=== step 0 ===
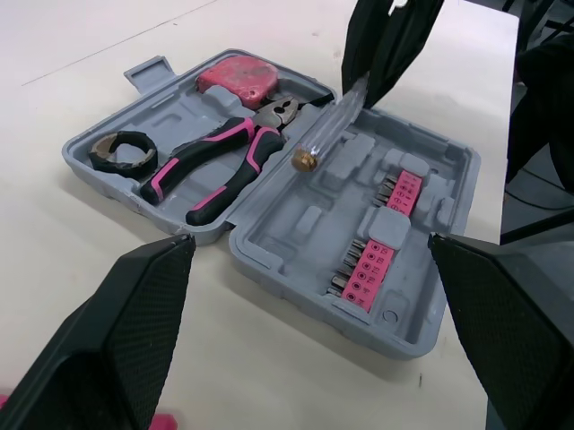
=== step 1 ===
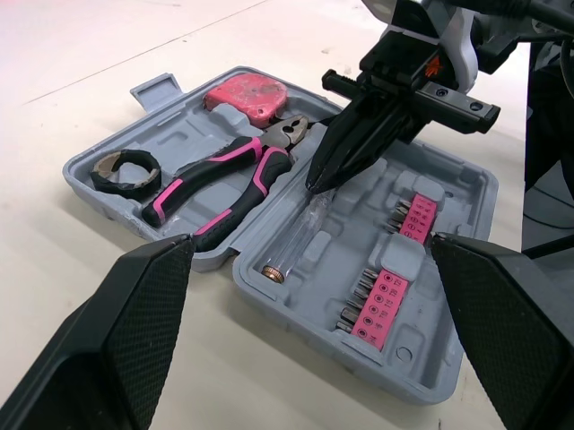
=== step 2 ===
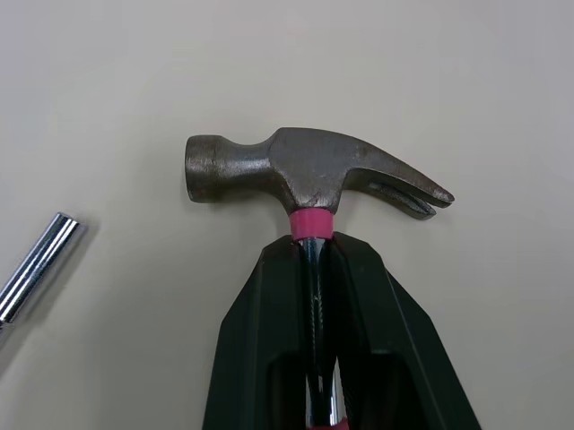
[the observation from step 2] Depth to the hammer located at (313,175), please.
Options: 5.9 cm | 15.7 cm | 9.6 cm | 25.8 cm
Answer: 9.6 cm
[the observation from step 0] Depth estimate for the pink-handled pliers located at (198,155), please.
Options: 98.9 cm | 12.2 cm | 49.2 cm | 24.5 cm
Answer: 24.5 cm
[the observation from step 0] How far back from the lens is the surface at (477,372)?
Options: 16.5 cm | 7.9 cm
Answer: 7.9 cm
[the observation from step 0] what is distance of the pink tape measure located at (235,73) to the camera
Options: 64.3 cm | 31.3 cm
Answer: 31.3 cm
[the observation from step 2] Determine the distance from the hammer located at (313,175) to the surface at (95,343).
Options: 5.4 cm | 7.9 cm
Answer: 7.9 cm
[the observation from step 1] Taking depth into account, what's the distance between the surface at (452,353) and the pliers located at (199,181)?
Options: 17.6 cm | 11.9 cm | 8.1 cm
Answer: 17.6 cm
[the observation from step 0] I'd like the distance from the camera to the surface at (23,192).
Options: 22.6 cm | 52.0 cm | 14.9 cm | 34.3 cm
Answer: 22.6 cm
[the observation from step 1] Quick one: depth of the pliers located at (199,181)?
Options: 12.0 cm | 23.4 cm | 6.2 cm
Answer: 23.4 cm
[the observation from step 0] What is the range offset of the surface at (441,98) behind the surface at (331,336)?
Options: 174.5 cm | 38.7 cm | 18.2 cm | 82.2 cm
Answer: 18.2 cm
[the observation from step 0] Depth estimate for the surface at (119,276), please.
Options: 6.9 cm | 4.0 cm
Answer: 6.9 cm
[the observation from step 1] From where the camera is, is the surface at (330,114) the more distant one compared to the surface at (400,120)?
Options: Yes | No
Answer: Yes
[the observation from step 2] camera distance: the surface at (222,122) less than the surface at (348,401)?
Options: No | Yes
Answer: No
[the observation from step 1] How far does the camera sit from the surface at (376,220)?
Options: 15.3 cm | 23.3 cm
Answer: 23.3 cm
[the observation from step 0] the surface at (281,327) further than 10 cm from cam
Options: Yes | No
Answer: Yes
